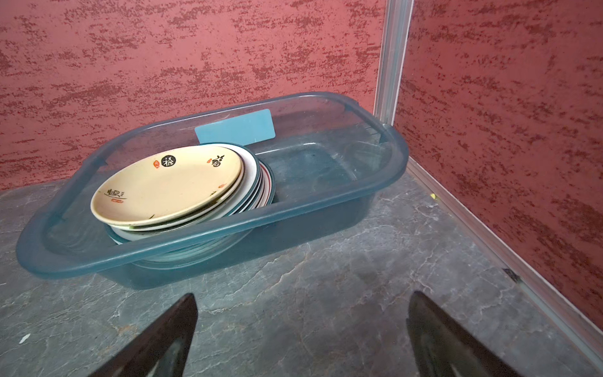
> From where this photo was taken, how far away is the light blue label located at (235, 128)?
(1) 22.8 inches (2) 60.7 inches (3) 14.0 inches (4) 37.2 inches
3
> how far away is the cream plate located at (168, 186) from the camera in this shot
(1) 31.3 inches (2) 14.9 inches (3) 10.2 inches (4) 21.6 inches
3
> Does the camera see the surface at (449, 291) from a shorter distance than the surface at (57, 278)?
(1) Yes (2) No
2
> Which has the larger distance to the camera, the surface at (168, 109) or the surface at (92, 361)?
(1) the surface at (168, 109) (2) the surface at (92, 361)
1
> I need to know which is nearer the camera, the surface at (290, 133) or the surface at (201, 205).
(1) the surface at (201, 205) (2) the surface at (290, 133)
1
> How much distance separates the camera from the surface at (401, 337)?
(1) 12.4 inches (2) 22.6 inches (3) 3.8 inches (4) 6.9 inches
4
